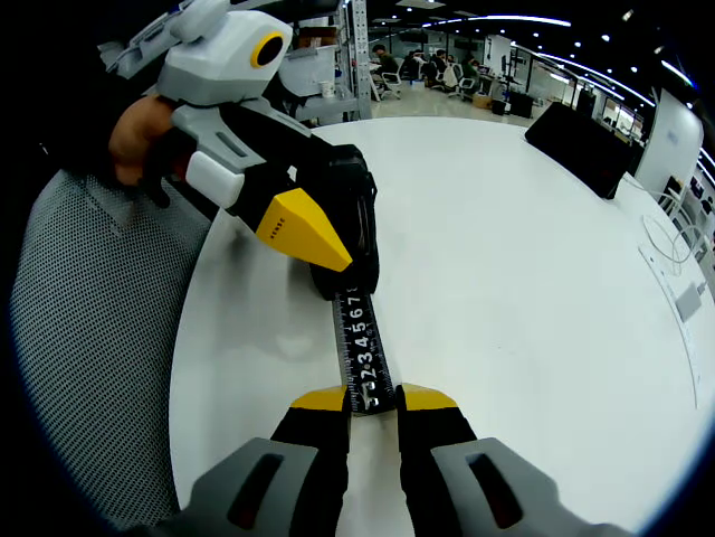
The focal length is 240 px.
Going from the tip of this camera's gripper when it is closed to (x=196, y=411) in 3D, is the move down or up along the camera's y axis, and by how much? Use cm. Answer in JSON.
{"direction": "down", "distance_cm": 3.2}

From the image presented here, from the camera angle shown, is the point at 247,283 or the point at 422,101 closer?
the point at 247,283

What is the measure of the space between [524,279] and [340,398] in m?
0.16

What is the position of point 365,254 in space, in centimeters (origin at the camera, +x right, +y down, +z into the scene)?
(-0.1, -1.3, 14.2)

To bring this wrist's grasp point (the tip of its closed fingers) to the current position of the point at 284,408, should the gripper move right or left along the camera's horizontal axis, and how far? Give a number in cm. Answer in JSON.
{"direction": "left", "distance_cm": 5.3}

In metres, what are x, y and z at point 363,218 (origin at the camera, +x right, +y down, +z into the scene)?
(-0.002, -0.032, 0.130)

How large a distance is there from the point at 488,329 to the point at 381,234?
0.11 m

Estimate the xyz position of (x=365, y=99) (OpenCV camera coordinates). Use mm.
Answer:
(-6, -694, 749)

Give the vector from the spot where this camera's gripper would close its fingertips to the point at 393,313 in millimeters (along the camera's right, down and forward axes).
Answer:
(13, -37, 28)

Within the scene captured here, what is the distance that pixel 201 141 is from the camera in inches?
3.23

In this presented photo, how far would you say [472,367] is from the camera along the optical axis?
12.6cm

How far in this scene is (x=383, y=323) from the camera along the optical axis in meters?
0.15

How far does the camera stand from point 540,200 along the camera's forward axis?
0.740 feet

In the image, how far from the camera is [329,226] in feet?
0.37

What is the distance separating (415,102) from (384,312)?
4.13m

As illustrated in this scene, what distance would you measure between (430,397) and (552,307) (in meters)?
0.13

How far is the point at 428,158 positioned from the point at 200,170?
0.920 feet

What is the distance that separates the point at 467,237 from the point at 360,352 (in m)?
0.13

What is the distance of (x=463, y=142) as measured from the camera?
327 mm

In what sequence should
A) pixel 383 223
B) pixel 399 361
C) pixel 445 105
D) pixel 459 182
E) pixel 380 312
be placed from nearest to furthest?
pixel 399 361 → pixel 380 312 → pixel 383 223 → pixel 459 182 → pixel 445 105

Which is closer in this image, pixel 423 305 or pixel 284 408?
pixel 284 408

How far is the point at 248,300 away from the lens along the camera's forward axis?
167 millimetres

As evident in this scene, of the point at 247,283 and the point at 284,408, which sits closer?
the point at 284,408

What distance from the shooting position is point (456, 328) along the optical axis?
0.14 meters

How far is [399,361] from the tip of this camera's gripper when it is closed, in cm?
2.0

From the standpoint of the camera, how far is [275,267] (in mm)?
185

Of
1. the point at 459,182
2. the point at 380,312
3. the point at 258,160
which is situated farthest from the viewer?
the point at 459,182
